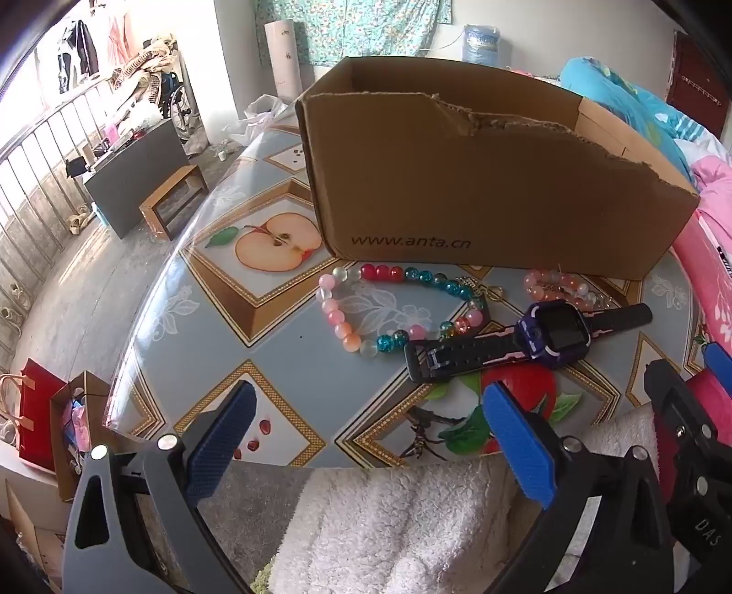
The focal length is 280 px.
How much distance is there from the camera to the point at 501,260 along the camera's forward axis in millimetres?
181

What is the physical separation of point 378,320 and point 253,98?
202.5 cm

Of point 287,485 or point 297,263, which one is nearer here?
point 287,485

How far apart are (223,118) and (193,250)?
180.0 cm

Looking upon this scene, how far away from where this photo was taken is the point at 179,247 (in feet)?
0.69

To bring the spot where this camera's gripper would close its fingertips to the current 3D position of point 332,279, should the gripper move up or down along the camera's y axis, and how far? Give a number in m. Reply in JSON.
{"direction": "up", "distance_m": 0.053}

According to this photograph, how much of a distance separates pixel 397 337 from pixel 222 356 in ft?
0.35

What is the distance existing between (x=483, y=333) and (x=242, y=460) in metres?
0.15

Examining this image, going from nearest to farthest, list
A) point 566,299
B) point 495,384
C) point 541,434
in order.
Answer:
1. point 541,434
2. point 495,384
3. point 566,299

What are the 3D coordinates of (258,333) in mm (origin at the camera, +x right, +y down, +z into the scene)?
(-66, 16, 163)

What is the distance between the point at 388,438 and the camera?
12.9 cm

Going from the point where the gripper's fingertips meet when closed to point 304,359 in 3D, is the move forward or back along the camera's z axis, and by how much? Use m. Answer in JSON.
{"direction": "forward", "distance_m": 0.023}

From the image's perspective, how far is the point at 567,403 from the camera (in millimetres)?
130

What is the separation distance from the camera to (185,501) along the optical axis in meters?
0.04

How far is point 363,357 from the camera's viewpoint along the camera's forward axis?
15.3cm

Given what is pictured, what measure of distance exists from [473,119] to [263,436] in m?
0.19

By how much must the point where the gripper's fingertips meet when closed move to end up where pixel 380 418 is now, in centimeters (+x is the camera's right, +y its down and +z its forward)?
(0.7, 2.1, 0.4)

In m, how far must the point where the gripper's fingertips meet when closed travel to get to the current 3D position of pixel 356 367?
0.02

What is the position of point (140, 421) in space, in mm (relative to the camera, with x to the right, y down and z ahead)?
(-146, 73, 127)

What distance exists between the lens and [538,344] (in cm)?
13.9

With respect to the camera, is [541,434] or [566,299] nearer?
[541,434]

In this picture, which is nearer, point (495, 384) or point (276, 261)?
point (495, 384)

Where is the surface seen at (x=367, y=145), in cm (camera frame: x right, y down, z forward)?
(0.0, -8.3, 12.6)

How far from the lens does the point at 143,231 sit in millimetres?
1008

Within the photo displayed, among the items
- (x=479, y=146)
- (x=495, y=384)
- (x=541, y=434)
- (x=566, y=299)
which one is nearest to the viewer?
(x=541, y=434)

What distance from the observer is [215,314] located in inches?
6.69

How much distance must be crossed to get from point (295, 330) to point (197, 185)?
4.146 ft
